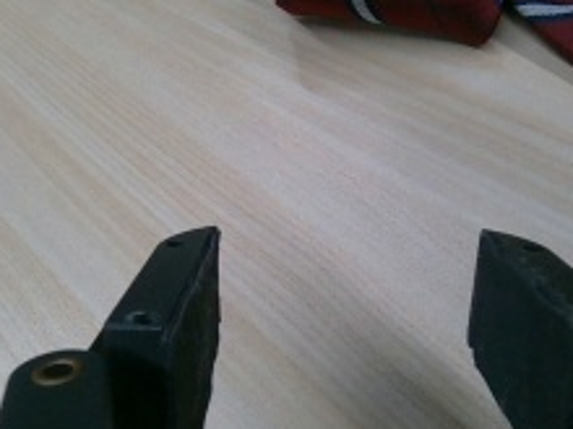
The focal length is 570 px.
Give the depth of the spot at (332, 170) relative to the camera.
16.1 centimetres.

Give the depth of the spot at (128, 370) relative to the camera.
6.9 centimetres.

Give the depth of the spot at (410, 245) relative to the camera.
14.6 centimetres.

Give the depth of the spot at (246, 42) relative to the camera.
19.1 centimetres.

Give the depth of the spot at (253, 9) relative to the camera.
19.8 centimetres.

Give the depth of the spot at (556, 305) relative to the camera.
7.4 centimetres.

